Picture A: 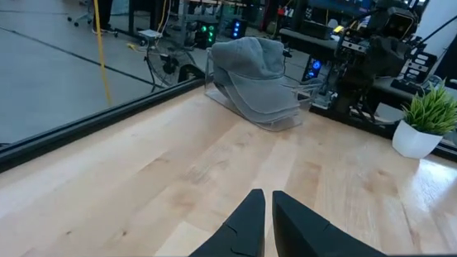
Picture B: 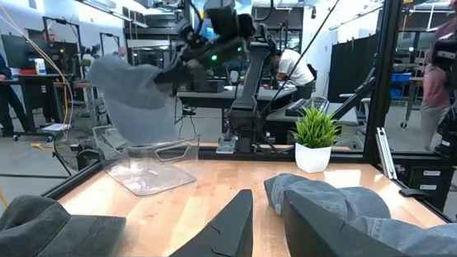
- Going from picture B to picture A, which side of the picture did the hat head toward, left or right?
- right
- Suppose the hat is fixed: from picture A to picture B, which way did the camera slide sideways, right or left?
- right
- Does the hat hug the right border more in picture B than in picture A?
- no
